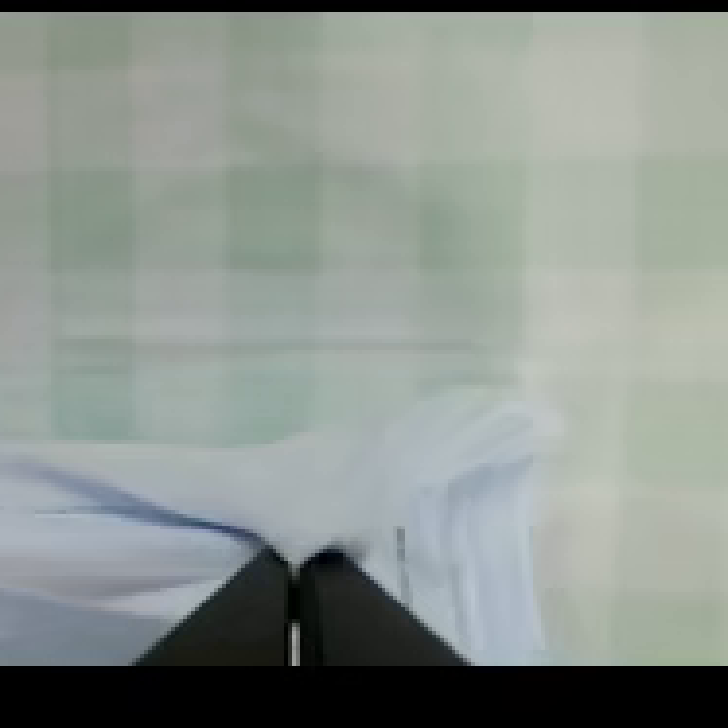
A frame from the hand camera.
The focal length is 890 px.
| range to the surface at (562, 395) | 35.4 cm |
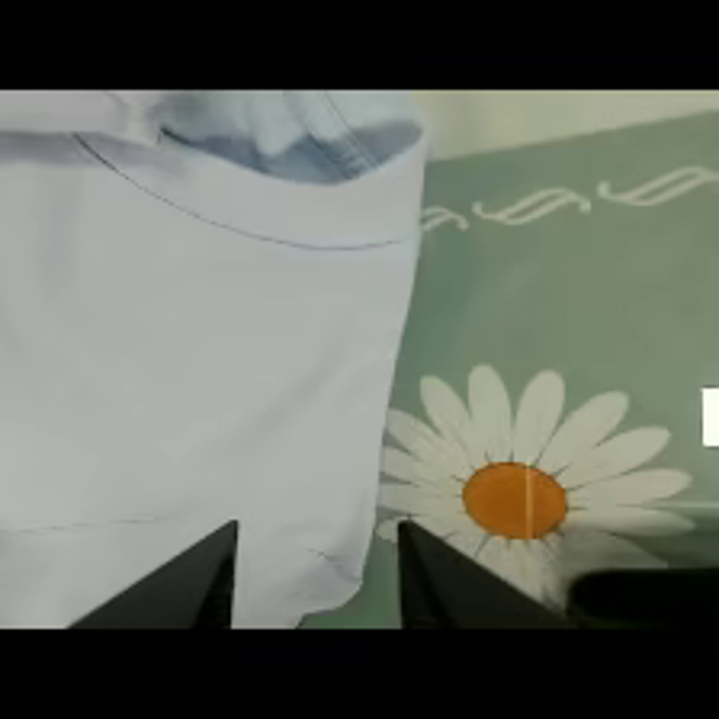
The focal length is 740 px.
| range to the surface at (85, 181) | 26.4 cm |
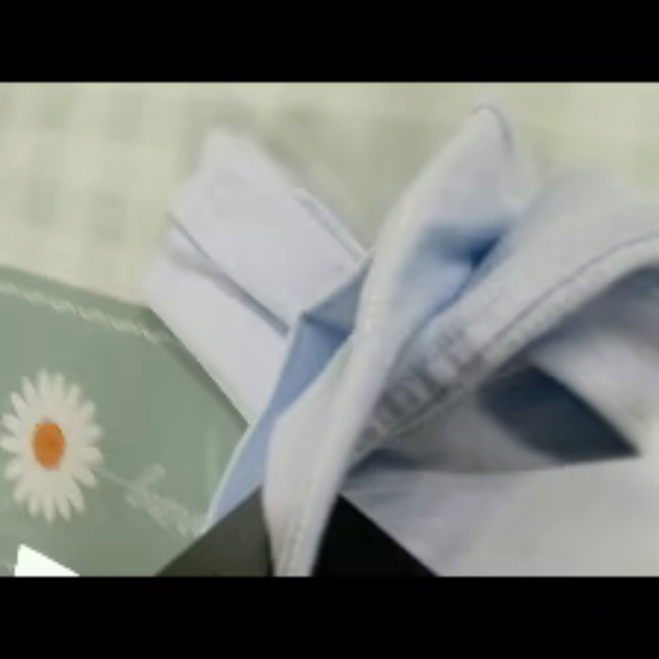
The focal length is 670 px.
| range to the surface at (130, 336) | 54.2 cm |
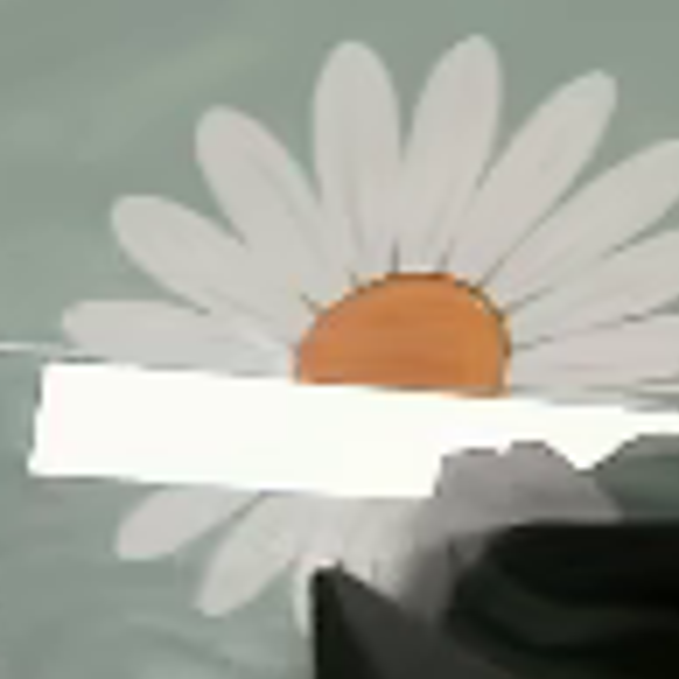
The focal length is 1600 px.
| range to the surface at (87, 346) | 27.6 cm |
